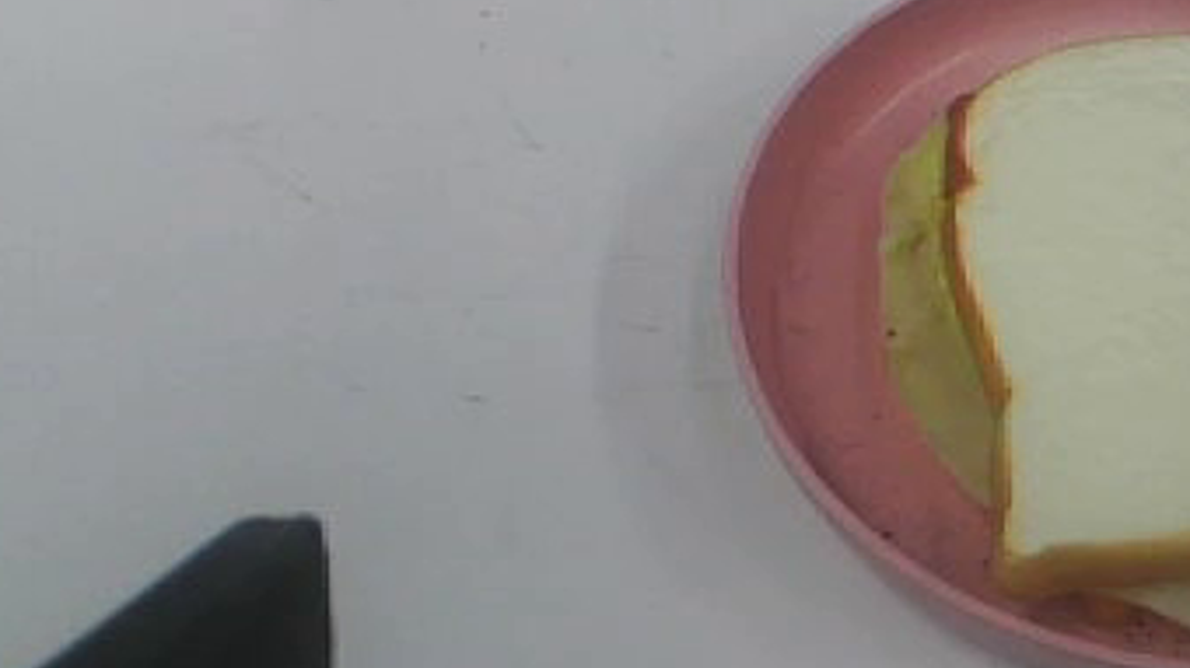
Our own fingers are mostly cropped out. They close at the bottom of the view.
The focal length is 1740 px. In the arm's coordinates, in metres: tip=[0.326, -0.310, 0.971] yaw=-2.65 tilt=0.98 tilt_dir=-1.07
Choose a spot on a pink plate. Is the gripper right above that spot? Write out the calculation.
Pink plate: pixel (775, 285)
Spot straight below the gripper: below the picture
Error right in the picture ≈ -0.013 m
Error up in the picture ≈ 0.181 m
Picture right, in the arm's axes = (cos(yaw), sin(yaw)) = (cos(-2.65), sin(-2.65)) = (-0.882, -0.472)
Picture up, in the arm's axes = (-sin(yaw), cos(yaw)) = (0.472, -0.882)
Move = error right × picture right + error up × picture up = -0.013 × (-0.882, -0.472) + 0.181 × (0.472, -0.882) = (0.097, -0.154) m
Goal = tip + move = (0.326, -0.310) + (0.097, -0.154) = (0.423, -0.464) m
Length of the move = √(0.097² + (-0.154)²) = 0.182 m
Lined up (within 0.02 m)? 0.182 ≥ 0.02, so no
